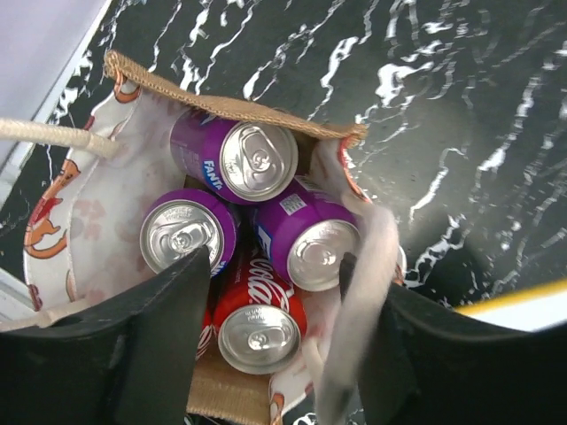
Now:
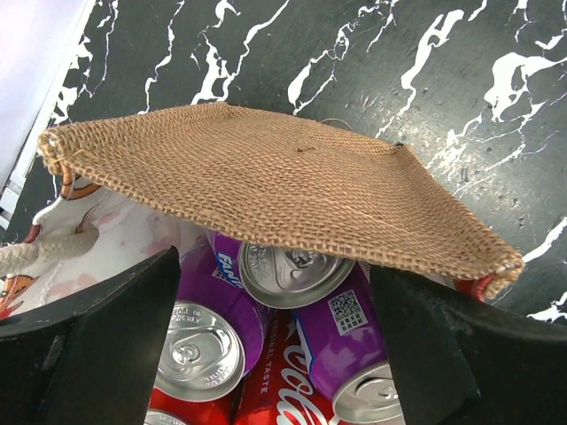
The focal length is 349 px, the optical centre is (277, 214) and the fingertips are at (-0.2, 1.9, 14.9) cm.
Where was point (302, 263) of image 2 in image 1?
[260, 168]
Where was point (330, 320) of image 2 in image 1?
[282, 211]
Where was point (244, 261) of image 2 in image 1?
[223, 164]
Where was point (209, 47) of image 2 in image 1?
[184, 60]
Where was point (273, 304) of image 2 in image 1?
[243, 196]
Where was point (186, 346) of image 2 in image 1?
[180, 236]
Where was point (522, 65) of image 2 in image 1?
[396, 71]
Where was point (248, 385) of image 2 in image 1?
[225, 283]
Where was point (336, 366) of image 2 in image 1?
[286, 236]
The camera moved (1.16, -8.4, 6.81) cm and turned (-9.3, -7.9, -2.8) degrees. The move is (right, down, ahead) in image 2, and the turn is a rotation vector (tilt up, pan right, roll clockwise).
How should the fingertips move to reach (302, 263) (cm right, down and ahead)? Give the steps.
Match in image 1: (260, 168)
Lens distortion: small
With the camera's turn undone = (260, 168) rotated by (9.3, 7.9, 2.8) degrees = (312, 109)
Parallax in y = 109 − 263 = -154 px
Pixels from centre = 109 − 214 = -105 px
Depth = (focal length × move down − pixels from centre × move ahead) ÷ parallax = (349 × (-8.4) − (-105) × 6.81) ÷ (-154) = (-2931.6 − (-715.05)) ÷ (-154) = -2216.55 ÷ (-154) = 14.4 cm
Right of the camera = (x − centre x) × depth ÷ focal length = (302 − 277) × 14.4 ÷ 349 = 1.0 cm
Down from the camera = (y − centre y) × depth ÷ focal length = (263 − 214) × 14.4 ÷ 349 = 2.0 cm
From the fingertips = (right, down, depth) − fingertips = (1.0, 2.0, 14.4) − (-0.2, 1.9, 14.9) = (1.2, 0.1, -0.5) cm
Is that point where the fingertips would close? yes
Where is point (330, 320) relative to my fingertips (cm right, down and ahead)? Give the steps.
Match in image 1: (282, 211)
Lens distortion: small
With the camera's turn undone = (282, 211) rotated by (9.3, 7.9, 2.8) degrees = (333, 155)
Parallax in y = 155 − 320 = -165 px
Pixels from centre = 155 − 214 = -59 px
Depth = (focal length × move down − pixels from centre × move ahead) ÷ parallax = (349 × (-8.4) − (-59) × 6.81) ÷ (-165) = (-2931.6 − (-401.79)) ÷ (-165) = -2529.81 ÷ (-165) = 15.3 cm
Right of the camera = (x − centre x) × depth ÷ focal length = (330 − 277) × 15.3 ÷ 349 = 2.3 cm
Down from the camera = (y − centre y) × depth ÷ focal length = (320 − 214) × 15.3 ÷ 349 = 4.6 cm
From the fingertips = (right, down, depth) − fingertips = (2.3, 4.6, 15.3) − (-0.2, 1.9, 14.9) = (2.5, 2.7, 0.4) cm
Is that point where the fingertips would close? no
